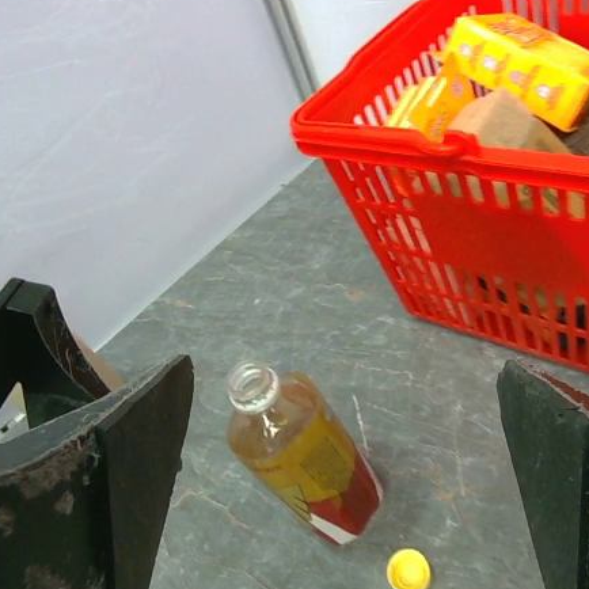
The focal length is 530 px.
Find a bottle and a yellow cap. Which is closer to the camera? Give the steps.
Bottle: pixel (287, 434), depth ≈ 32.3 cm
Yellow cap: pixel (406, 566), depth ≈ 38.3 cm
Compare the depths: 32.3 < 38.3
Closer: bottle
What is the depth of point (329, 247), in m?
0.676
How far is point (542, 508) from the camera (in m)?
0.118
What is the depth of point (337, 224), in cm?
70.6
